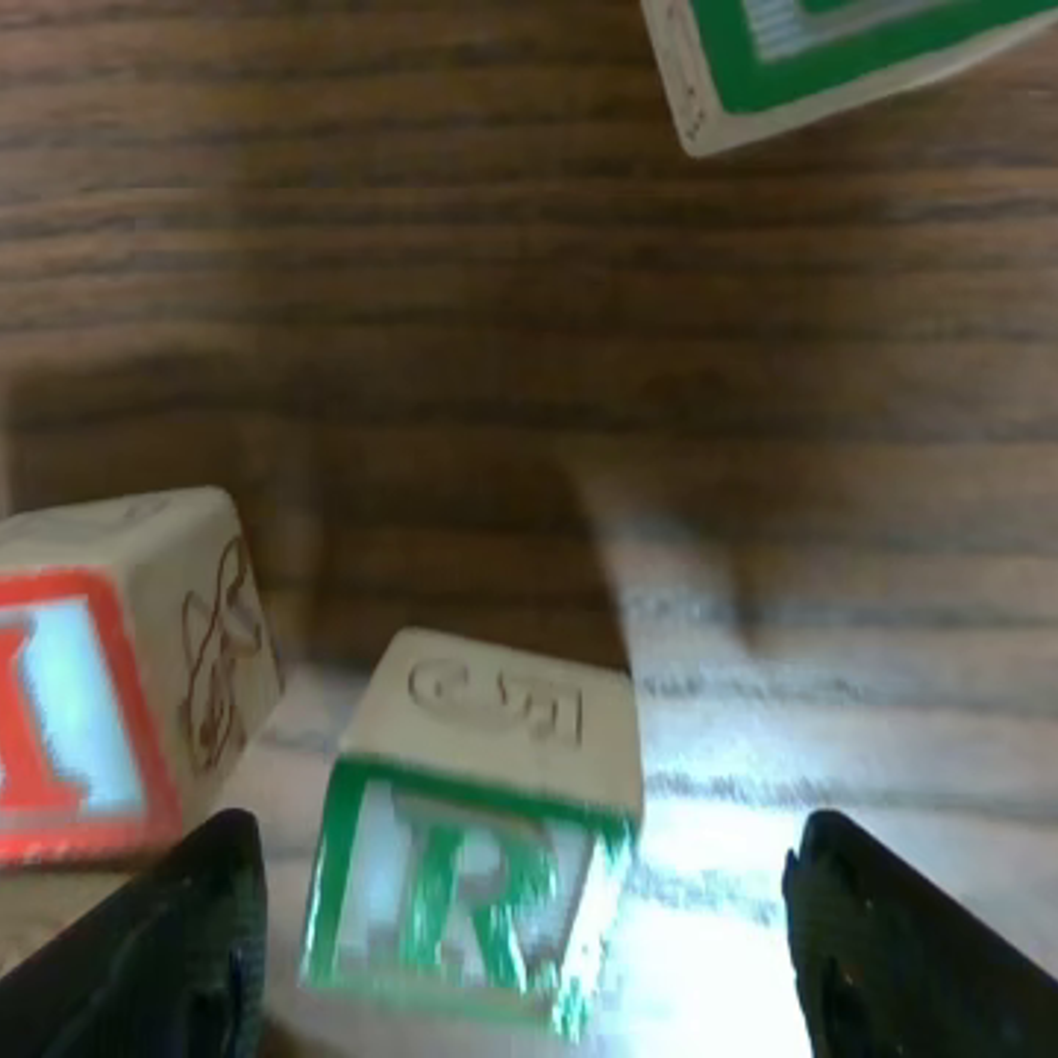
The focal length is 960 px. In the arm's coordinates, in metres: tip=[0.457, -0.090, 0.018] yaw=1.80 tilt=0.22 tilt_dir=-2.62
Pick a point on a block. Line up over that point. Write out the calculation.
Block: pixel (57, 650)
Going straight down, the gripper lands at: (508, 867)
Offset right in the image ≈ -0.042 m
Offset up in the image ≈ 0.023 m
Image right, in the arm's axes = (cos(yaw), sin(yaw)) = (cos(1.80), sin(1.80)) = (-0.227, 0.974)
Image up, in the arm's axes = (-sin(yaw), cos(yaw)) = (-0.974, -0.227)
Move = offset right × image right + offset up × image up = -0.042 × (-0.227, 0.974) + 0.023 × (-0.974, -0.227) = (-0.013, -0.046) m
New position = tip + move = (0.457, -0.090) + (-0.013, -0.046) = (0.444, -0.136) m
Distance to move = √((-0.013)² + (-0.046)²) = 0.048 m
Lined up already (within 0.02 m)? 0.048 ≥ 0.02, so no
